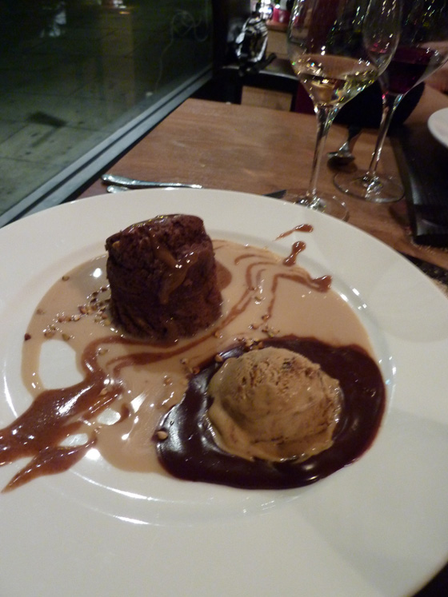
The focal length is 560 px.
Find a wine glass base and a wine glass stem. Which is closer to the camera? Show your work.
Wine glass base: pixel (370, 187), depth: about 47.7 cm
Wine glass stem: pixel (319, 147), depth: about 42.6 cm
Compare the depths: 42.6 < 47.7
Answer: wine glass stem
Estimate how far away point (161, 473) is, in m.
0.29
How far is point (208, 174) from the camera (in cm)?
49.2
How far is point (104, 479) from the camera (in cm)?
27.9
